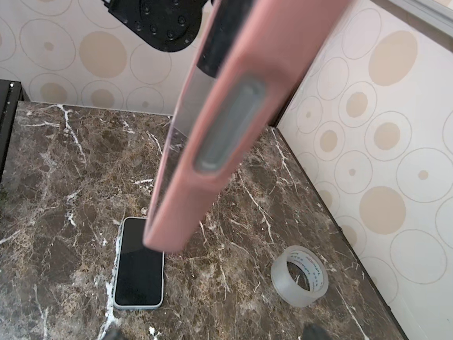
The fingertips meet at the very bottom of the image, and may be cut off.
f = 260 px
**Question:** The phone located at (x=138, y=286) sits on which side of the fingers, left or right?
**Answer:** Left

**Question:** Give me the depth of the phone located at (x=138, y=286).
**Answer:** Approximately 16.1 in

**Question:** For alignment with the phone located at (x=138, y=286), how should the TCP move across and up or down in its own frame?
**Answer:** 4.6 in left; 8.8 in down

